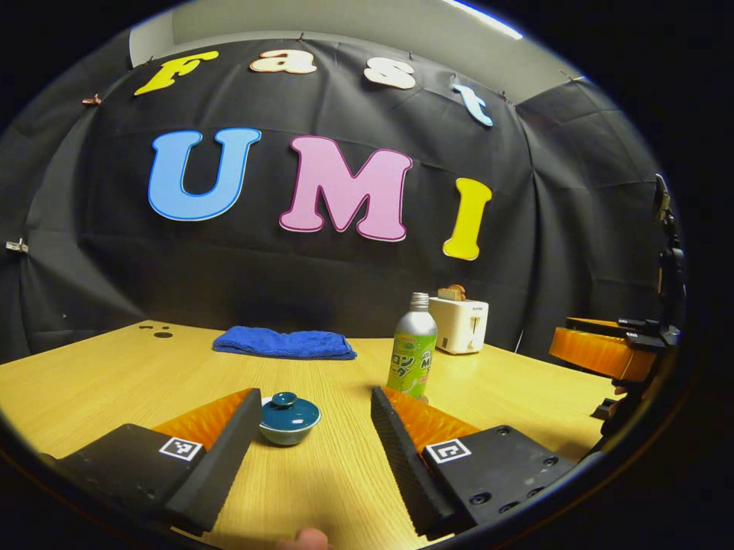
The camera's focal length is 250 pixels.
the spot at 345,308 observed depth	74.9 centimeters
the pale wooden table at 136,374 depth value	24.0 centimeters
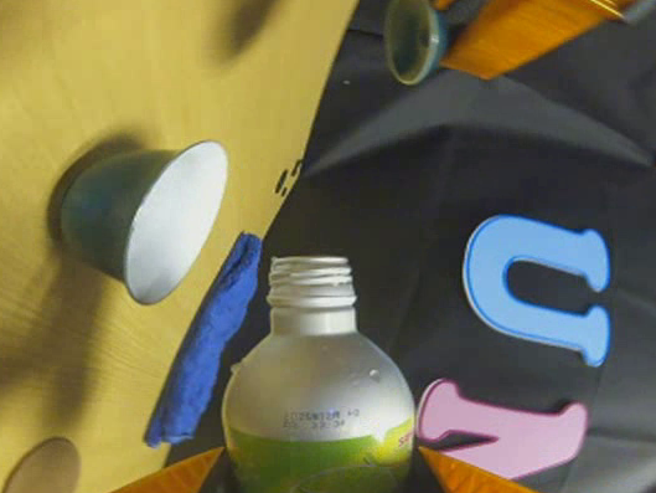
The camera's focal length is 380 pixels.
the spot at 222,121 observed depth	27.6 centimeters
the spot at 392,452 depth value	9.8 centimeters
